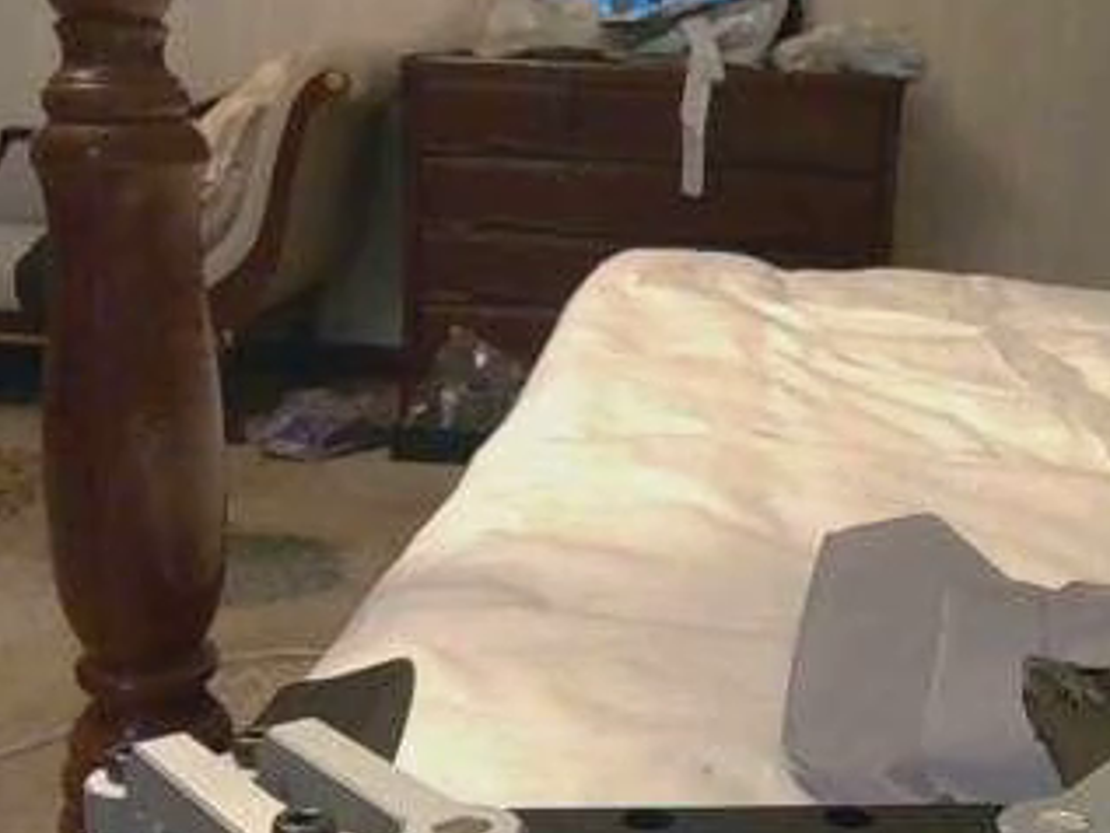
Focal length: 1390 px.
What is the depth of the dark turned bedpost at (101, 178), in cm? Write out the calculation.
Physical size ≈ 7.9 cm
Opposite edges: (39, 182), (200, 174)
Apparent size = √((200 − 39)² + (182 − 174)²) = 161 px
Distance = focal length × physical size ÷ apparent size = 1390 × 7.9 ÷ 161 = 68.2 cm
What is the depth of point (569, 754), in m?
0.498
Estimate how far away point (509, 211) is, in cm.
328.1
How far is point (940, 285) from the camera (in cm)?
174.1
